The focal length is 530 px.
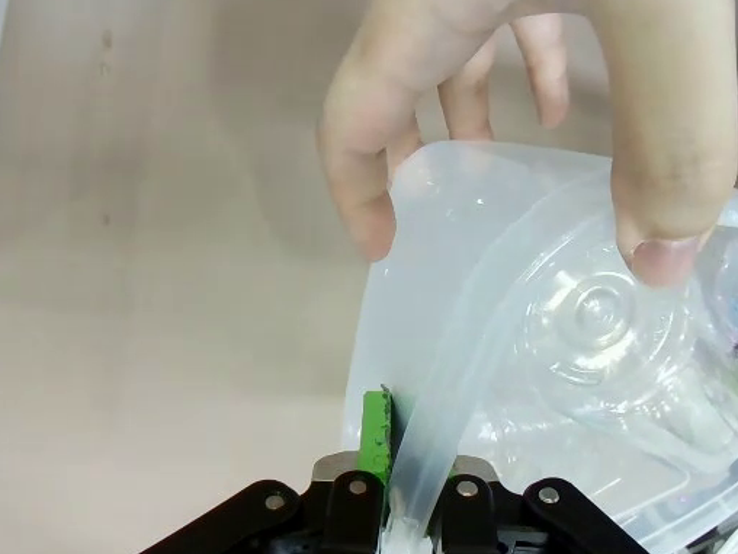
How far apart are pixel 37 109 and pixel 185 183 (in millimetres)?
88

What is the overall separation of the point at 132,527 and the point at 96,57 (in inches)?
13.10

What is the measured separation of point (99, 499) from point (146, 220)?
0.221 meters

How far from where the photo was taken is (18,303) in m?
0.251

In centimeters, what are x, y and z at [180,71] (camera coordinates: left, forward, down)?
(9.0, 23.0, -9.9)

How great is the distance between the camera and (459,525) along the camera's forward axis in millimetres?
98

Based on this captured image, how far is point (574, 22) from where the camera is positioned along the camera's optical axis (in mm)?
276

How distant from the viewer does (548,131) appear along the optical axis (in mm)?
304

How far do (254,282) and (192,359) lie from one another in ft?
0.206

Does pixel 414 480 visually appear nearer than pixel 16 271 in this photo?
Yes

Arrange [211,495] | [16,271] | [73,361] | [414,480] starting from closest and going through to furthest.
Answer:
[414,480] → [16,271] → [73,361] → [211,495]

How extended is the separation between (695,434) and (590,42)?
0.836 feet

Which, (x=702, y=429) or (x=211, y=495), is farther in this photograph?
(x=211, y=495)

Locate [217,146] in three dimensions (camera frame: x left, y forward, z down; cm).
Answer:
(7.6, 25.2, -6.6)

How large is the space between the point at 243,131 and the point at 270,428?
0.197 m

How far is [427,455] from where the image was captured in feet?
0.398

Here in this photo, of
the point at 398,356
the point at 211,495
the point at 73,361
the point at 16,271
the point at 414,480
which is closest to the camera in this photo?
the point at 414,480

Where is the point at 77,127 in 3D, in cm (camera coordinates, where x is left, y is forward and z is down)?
(14.2, 22.5, -7.5)

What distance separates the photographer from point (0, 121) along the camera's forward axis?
0.209 meters

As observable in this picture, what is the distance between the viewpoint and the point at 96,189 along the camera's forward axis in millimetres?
242

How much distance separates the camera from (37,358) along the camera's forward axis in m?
0.269

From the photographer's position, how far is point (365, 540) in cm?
9.2

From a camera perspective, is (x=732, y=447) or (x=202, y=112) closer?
(x=202, y=112)
